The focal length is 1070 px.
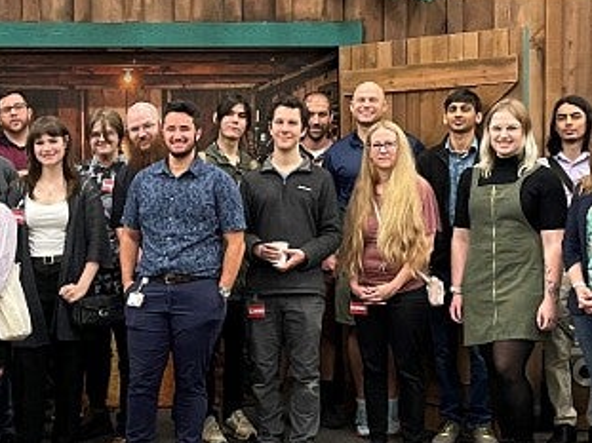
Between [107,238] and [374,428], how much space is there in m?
1.51

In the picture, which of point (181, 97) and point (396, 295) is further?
point (181, 97)

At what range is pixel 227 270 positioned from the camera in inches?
179

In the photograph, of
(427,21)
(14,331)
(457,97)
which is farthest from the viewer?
(427,21)

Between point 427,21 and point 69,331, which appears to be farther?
point 427,21

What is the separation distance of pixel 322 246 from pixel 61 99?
2.59 m

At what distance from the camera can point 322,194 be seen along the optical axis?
190 inches

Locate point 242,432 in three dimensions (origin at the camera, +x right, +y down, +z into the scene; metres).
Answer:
(-0.27, 1.05, 5.39)

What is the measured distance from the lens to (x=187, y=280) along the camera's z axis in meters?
4.46

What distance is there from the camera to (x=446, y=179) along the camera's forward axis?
17.3 feet

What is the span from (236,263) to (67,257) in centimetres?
74

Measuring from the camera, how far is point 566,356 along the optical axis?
18.0 ft

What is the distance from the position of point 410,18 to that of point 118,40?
1792 millimetres

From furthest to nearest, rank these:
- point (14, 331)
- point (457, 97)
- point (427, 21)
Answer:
point (427, 21)
point (457, 97)
point (14, 331)

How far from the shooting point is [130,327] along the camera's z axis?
4496mm

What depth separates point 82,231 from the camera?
4.60 meters

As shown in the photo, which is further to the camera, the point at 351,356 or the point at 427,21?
the point at 427,21

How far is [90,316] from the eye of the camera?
4.65m

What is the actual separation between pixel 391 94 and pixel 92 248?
8.09 feet

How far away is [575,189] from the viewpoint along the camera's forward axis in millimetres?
4916

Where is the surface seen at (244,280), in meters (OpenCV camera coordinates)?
(-0.24, 0.28, 5.07)

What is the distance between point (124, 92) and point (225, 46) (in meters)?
0.72

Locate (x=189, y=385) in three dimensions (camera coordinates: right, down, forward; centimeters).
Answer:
(-45, 69, 453)
